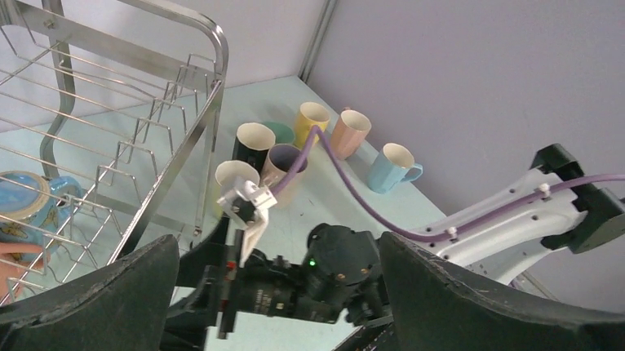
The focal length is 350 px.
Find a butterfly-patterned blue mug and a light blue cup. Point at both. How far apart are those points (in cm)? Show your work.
Butterfly-patterned blue mug: at (33, 203), depth ≈ 44.9 cm
Light blue cup: at (395, 171), depth ≈ 81.6 cm
Offset in the image plane ≈ 59.1 cm
Depth offset = 81.6 - 44.9 = 36.7 cm
Straight-line distance = √(offset in the image plane² + depth offset²) = √(59.1² + 36.7²) = 69.6 cm
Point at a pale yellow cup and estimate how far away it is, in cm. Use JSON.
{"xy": [313, 114], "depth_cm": 88.4}
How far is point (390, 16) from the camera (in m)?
0.895
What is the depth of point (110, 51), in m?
0.385
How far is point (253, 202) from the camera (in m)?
0.314
